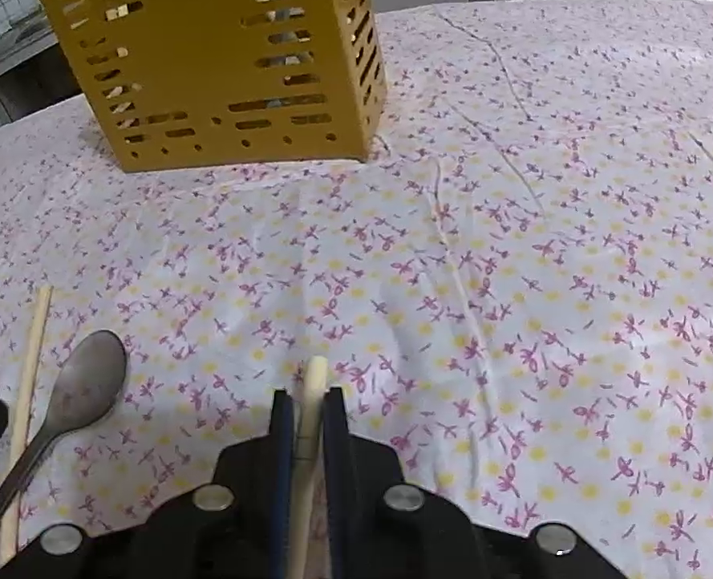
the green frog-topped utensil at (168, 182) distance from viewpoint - Green frog-topped utensil not found.
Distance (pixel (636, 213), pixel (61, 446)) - 235 mm.
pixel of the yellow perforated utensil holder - (216, 43)
